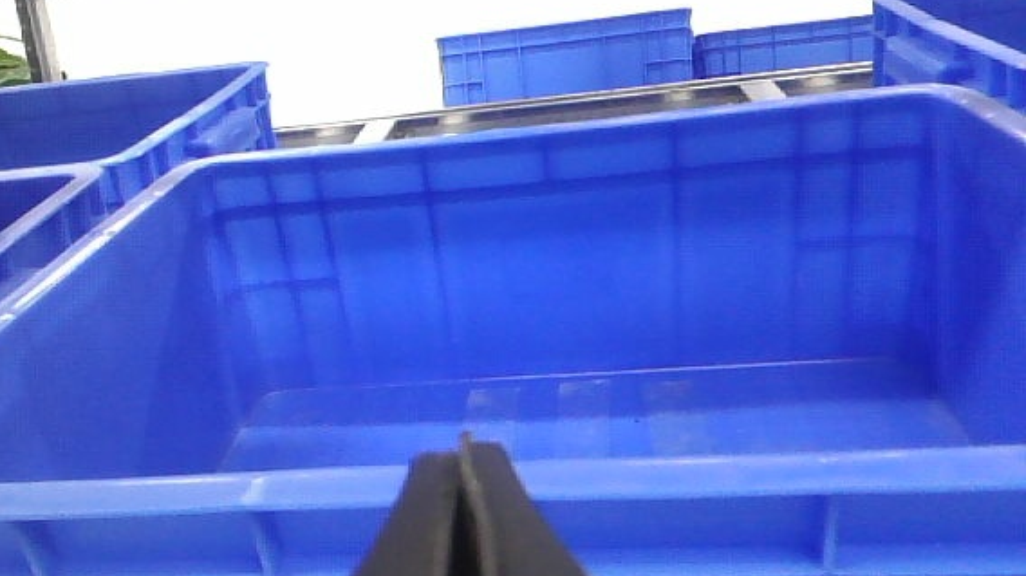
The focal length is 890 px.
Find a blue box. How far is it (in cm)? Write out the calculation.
Position in the image: (625, 49)
Endpoints: (443, 73), (690, 43)
Size in pixels = sqrt((690 - 443)**2 + (73 - 43)**2) = 249 px
Physical size ~ 41.4 cm
Depth = focal length * physical size / size in pixels = 890 * 41.4 / 249 = 148.0 cm
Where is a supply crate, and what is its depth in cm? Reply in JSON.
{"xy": [956, 31], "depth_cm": 58.7}
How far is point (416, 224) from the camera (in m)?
0.520
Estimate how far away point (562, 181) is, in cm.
49.9
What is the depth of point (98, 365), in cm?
40.2
